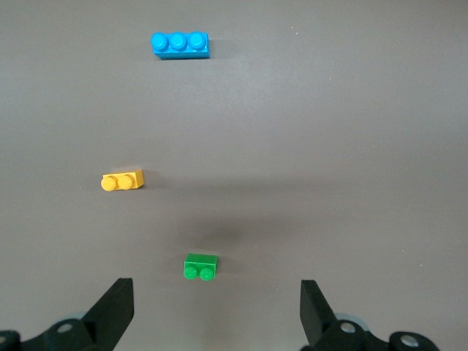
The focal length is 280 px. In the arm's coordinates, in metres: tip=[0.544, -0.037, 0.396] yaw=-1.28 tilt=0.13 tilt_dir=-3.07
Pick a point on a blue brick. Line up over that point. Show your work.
Blue brick: at (180, 44)
Going straight down, the gripper lands at: (236, 165)
Error right in the image ≈ -0.090 m
Error up in the image ≈ 0.216 m
Image right, in the arm's axes = (cos(yaw), sin(yaw)) = (cos(-1.28), sin(-1.28)) = (0.287, -0.958)
Image up, in the arm's axes = (-sin(yaw), cos(yaw)) = (0.958, 0.287)
Move = error right × image right + error up × image up = -0.090 × (0.287, -0.958) + 0.216 × (0.958, 0.287) = (0.181, 0.148) m
Goal = tip + move = (0.544, -0.037) + (0.181, 0.148) = (0.725, 0.111) m
Distance to move = √(0.181² + 0.148²) = 0.234 m
Lined up before the move (within 0.02 m)? 0.234 ≥ 0.02, so no
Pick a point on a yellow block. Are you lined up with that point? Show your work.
Yellow block: at (121, 180)
Going straight down, the gripper lands at: (236, 165)
Error right in the image ≈ -0.210 m
Error up in the image ≈ -0.014 m
Image right, in the arm's axes = (cos(yaw), sin(yaw)) = (cos(-1.28), sin(-1.28)) = (0.287, -0.958)
Image up, in the arm's axes = (-sin(yaw), cos(yaw)) = (0.958, 0.287)
Move = error right × image right + error up × image up = -0.210 × (0.287, -0.958) + (-0.014) × (0.958, 0.287) = (-0.074, 0.197) m
Goal = tip + move = (0.544, -0.037) + (-0.074, 0.197) = (0.470, 0.160) m
Distance to move = √((-0.074)² + 0.197²) = 0.210 m
Lined up (within 0.02 m)? 0.210 ≥ 0.02, so no
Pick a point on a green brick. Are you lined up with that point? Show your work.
Green brick: at (201, 266)
Going straight down, the gripper lands at: (236, 165)
Error right in the image ≈ -0.072 m
Error up in the image ≈ -0.192 m
Image right, in the arm's axes = (cos(yaw), sin(yaw)) = (cos(-1.28), sin(-1.28)) = (0.287, -0.958)
Image up, in the arm's axes = (-sin(yaw), cos(yaw)) = (0.958, 0.287)
Move = error right × image right + error up × image up = -0.072 × (0.287, -0.958) + (-0.192) × (0.958, 0.287) = (-0.205, 0.014) m
Goal = tip + move = (0.544, -0.037) + (-0.205, 0.014) = (0.339, -0.023) m
Distance to move = √((-0.205)² + 0.014²) = 0.205 m
Lined up (within 0.02 m)? 0.205 ≥ 0.02, so no
